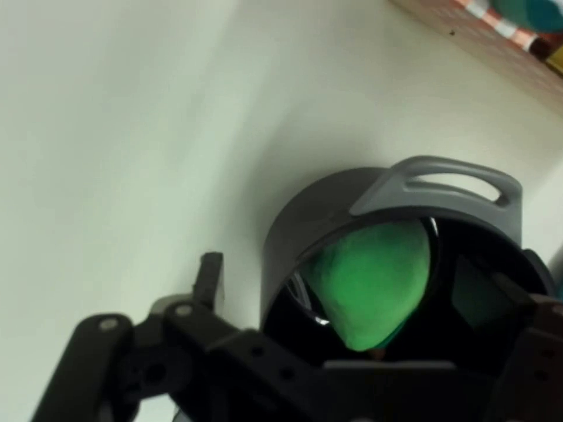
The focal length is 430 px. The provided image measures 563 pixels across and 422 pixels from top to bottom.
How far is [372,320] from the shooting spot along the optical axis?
186 millimetres

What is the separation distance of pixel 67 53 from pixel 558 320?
0.22 metres

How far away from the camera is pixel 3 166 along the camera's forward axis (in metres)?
0.21

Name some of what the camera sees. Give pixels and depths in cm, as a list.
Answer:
- green plushy (375, 276): 17.4 cm

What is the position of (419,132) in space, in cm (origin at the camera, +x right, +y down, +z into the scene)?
(7.1, -4.1, 23.0)

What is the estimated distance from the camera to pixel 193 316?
0.11m

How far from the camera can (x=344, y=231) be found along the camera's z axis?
151 millimetres

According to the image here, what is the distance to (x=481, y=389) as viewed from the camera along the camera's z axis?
9.0 cm

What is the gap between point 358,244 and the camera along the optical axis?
0.566ft

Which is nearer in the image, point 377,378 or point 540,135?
point 377,378

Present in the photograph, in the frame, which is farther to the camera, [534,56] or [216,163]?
[216,163]

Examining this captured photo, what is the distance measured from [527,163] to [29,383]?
12.29 inches

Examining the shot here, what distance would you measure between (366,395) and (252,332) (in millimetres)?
28

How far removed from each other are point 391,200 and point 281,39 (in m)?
0.10

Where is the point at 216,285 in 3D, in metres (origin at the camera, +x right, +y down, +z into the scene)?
(-0.020, 0.023, 0.131)

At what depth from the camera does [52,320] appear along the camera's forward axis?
239mm

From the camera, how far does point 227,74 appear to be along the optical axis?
0.21 m

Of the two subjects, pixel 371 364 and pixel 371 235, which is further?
pixel 371 235
